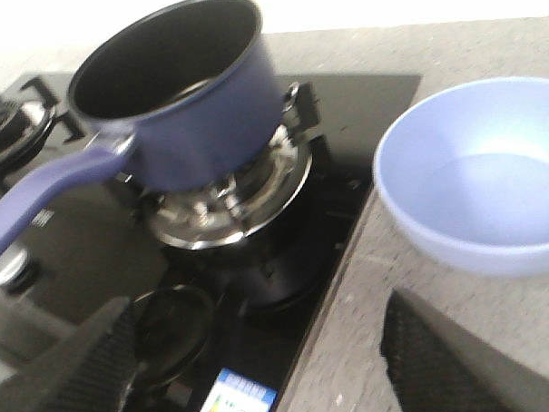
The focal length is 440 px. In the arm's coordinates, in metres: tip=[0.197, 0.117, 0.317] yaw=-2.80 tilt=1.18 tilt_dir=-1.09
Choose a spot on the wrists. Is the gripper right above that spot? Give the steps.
Wrists: at (449, 367)
Where the gripper would land: below the picture
Gap right in the picture ≈ 0.040 m
Gap up in the picture ≈ -0.025 m (as if seen from straight overhead; perspective puts the point's pixel above the landing spot)
Picture right, in the arm's axes = (cos(yaw), sin(yaw)) = (cos(-2.80), sin(-2.80)) = (-0.942, -0.335)
Picture up, in the arm's axes = (-sin(yaw), cos(yaw)) = (0.335, -0.942)
Move = gap right · picture right + gap up · picture up = 0.040 · (-0.942, -0.335) + (-0.025) · (0.335, -0.942) = (-0.046, 0.010) m
Target = tip + move = (0.197, 0.117) + (-0.046, 0.010) = (0.151, 0.127) m
Length of the move = √((-0.046)² + 0.010²) = 0.047 m
Lined up (within 0.02 m)? 0.047 ≥ 0.02, so no
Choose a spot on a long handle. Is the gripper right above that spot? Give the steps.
Long handle: at (32, 204)
Where the gripper would land: below the picture
Gap right in the picture ≈ -0.154 m
Gap up in the picture ≈ 0.132 m
Picture right, in the arm's axes = (cos(yaw), sin(yaw)) = (cos(-2.80), sin(-2.80)) = (-0.942, -0.335)
Picture up, in the arm's axes = (-sin(yaw), cos(yaw)) = (0.335, -0.942)
Move = gap right · picture right + gap up · picture up = -0.154 · (-0.942, -0.335) + 0.132 · (0.335, -0.942) = (0.189, -0.073) m
Target = tip + move = (0.197, 0.117) + (0.189, -0.073) = (0.386, 0.044) m
Length of the move = √(0.189² + (-0.073)²) = 0.203 m
Lined up (within 0.02 m)? 0.203 ≥ 0.02, so no
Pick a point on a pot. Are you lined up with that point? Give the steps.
Pot: at (196, 96)
Where the gripper would land: below the picture
Gap right in the picture ≈ -0.052 m
Gap up in the picture ≈ 0.197 m
Picture right, in the arm's axes = (cos(yaw), sin(yaw)) = (cos(-2.80), sin(-2.80)) = (-0.942, -0.335)
Picture up, in the arm's axes = (-sin(yaw), cos(yaw)) = (0.335, -0.942)
Move = gap right · picture right + gap up · picture up = -0.052 · (-0.942, -0.335) + 0.197 · (0.335, -0.942) = (0.115, -0.168) m
Target = tip + move = (0.197, 0.117) + (0.115, -0.168) = (0.312, -0.051) m
Length of the move = √(0.115² + (-0.168)²) = 0.204 m
Lined up (within 0.02 m)? 0.204 ≥ 0.02, so no
